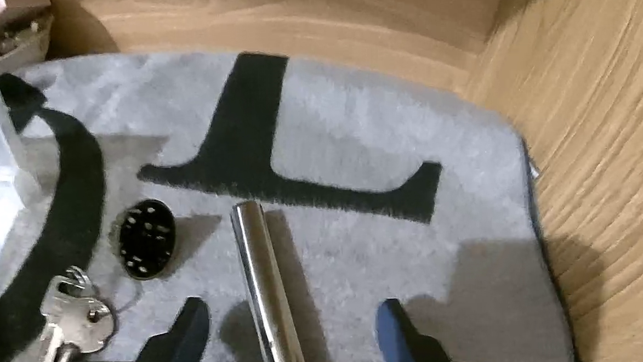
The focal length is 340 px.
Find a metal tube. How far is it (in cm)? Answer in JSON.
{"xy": [273, 323], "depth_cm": 12.6}
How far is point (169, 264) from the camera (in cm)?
14.5
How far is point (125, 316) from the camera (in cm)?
12.7
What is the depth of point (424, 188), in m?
0.19
